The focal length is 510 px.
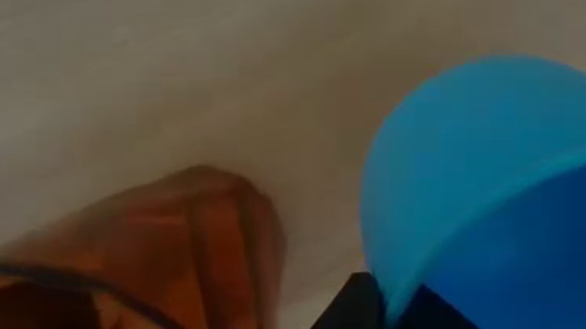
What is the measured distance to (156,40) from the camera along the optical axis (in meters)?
0.197

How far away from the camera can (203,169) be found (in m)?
0.208

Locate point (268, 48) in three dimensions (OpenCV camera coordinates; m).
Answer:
(-0.008, -0.042, 0.193)

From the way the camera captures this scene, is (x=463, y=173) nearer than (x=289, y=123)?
Yes

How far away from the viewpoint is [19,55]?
0.668 ft

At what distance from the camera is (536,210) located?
0.142 metres

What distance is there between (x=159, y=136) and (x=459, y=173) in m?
0.145

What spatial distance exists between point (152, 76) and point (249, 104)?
38 millimetres

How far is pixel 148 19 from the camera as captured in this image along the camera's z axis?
0.195 meters

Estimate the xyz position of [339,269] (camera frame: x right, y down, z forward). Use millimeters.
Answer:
(20, 46, 218)

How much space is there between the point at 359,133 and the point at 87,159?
109mm

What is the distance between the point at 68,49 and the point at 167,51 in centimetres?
3.7

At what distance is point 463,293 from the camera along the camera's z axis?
141 millimetres

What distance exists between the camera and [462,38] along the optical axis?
0.185 meters

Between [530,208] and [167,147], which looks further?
[167,147]

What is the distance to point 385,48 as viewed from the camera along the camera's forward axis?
0.189 m

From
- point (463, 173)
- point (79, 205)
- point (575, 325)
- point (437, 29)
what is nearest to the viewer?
point (463, 173)

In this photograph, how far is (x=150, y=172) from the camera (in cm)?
21.0

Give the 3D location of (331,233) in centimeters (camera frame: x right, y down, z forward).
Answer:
(1.6, 2.9, 21.2)

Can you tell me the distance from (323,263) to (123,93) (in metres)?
0.104

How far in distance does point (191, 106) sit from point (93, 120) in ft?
0.128

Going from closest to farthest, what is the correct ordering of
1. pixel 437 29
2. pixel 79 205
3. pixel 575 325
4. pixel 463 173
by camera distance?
pixel 463 173
pixel 575 325
pixel 437 29
pixel 79 205

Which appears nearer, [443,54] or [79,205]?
[443,54]
